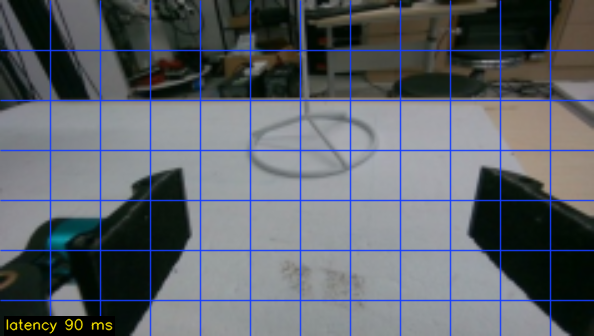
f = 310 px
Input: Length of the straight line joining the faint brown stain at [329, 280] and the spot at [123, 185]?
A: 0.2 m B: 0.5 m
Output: A
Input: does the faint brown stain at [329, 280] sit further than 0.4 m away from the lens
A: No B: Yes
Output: A
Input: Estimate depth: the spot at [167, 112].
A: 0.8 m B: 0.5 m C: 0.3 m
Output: B
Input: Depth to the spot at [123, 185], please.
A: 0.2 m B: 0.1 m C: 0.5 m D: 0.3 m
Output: D
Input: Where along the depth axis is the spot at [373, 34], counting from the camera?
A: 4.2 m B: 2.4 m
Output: B
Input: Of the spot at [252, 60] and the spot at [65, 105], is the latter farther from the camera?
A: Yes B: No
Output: B
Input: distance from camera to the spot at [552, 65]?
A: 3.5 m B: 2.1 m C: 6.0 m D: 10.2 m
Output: B
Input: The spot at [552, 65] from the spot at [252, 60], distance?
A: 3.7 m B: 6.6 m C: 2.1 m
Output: C
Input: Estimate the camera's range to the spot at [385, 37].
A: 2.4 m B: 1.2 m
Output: A
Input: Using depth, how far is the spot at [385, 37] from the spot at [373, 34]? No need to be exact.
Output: 0.1 m
